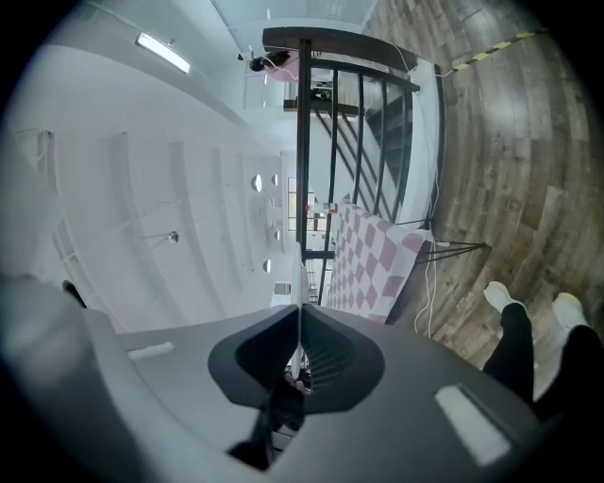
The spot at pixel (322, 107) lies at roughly 1879 mm from the camera.
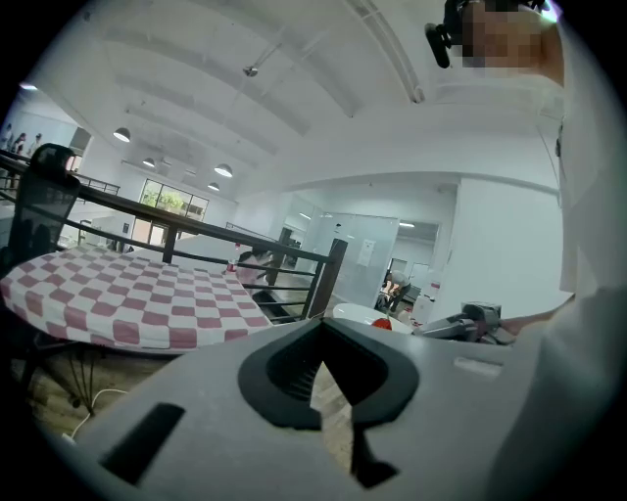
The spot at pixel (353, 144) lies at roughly 2196 mm from the camera.
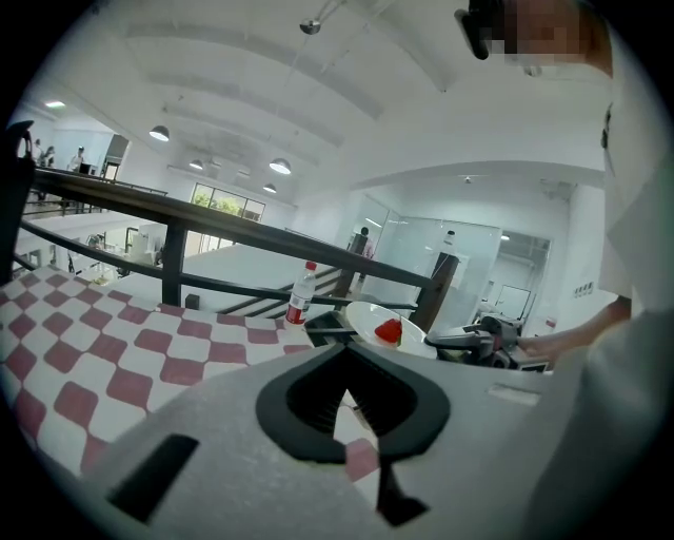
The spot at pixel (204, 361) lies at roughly 257 mm from the camera.
